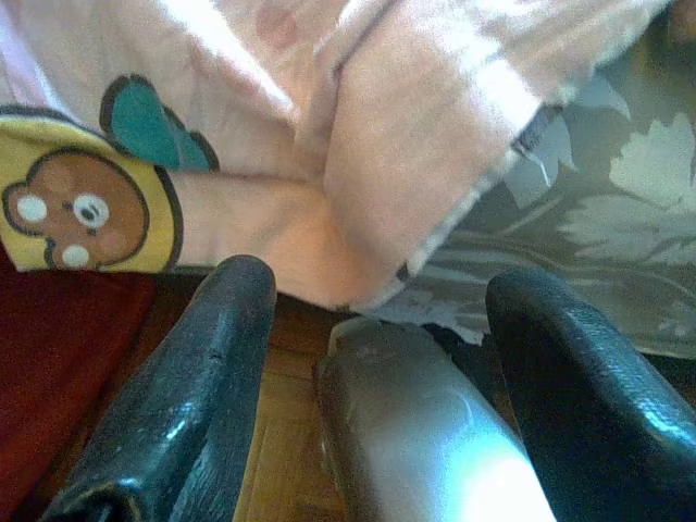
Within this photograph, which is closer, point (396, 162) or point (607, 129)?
point (396, 162)

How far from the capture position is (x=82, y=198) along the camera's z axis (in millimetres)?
174

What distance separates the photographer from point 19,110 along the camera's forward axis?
0.511 feet

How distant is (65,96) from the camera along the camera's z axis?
16.0cm

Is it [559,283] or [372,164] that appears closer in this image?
[559,283]

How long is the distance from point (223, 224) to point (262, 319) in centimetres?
11.6

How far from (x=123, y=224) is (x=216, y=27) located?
0.09 m

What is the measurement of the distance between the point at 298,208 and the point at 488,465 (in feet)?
0.37

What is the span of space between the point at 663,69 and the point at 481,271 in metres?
0.14

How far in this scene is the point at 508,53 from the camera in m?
0.10

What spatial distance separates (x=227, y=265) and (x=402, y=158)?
53 millimetres

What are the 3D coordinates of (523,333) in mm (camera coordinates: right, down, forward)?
(33, 14, 83)

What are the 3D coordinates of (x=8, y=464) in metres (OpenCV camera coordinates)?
(-0.331, 0.197, 0.420)

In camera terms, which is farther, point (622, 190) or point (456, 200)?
point (622, 190)

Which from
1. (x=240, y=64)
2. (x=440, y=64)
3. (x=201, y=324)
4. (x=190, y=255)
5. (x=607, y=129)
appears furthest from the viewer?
(x=190, y=255)

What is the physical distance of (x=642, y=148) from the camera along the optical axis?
17.4 centimetres

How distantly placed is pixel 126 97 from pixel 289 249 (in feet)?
0.28

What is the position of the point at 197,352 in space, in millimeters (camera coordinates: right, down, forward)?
(-22, 13, 62)

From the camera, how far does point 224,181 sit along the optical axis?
0.601 ft

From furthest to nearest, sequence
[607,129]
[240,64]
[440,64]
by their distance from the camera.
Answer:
1. [607,129]
2. [240,64]
3. [440,64]

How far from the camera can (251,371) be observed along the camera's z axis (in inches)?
3.01

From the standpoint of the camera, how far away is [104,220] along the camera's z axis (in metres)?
0.18

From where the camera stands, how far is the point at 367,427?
0.16m
